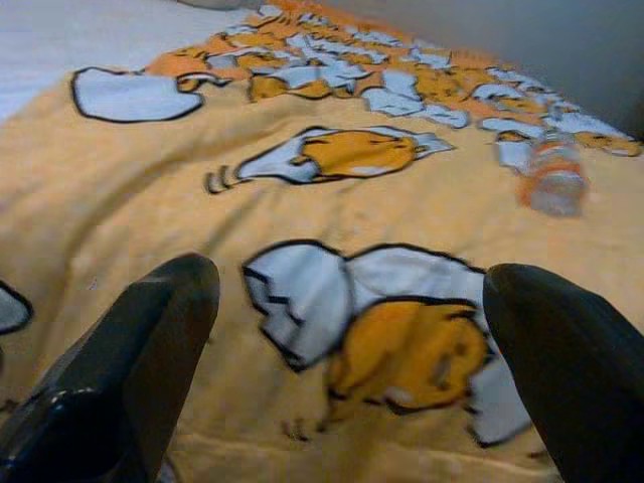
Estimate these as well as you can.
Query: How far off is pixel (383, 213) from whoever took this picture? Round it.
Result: 38 centimetres
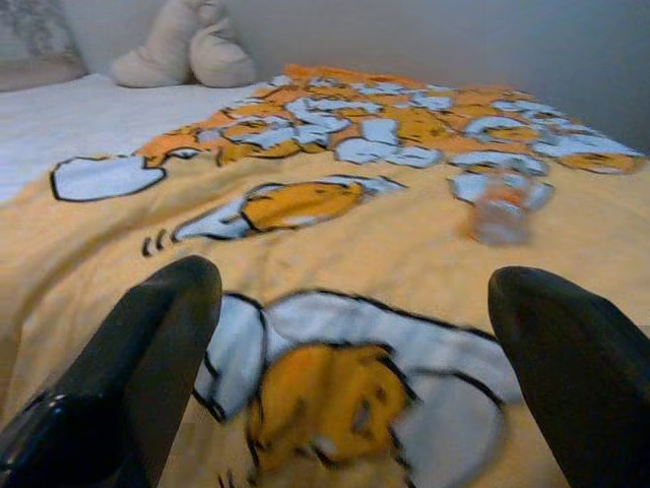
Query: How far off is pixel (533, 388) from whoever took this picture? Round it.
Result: 9 centimetres
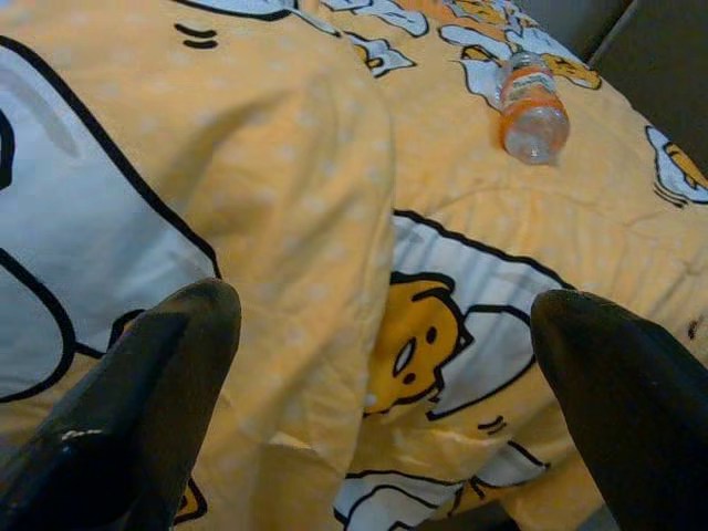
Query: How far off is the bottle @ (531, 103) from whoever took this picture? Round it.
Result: 40 centimetres
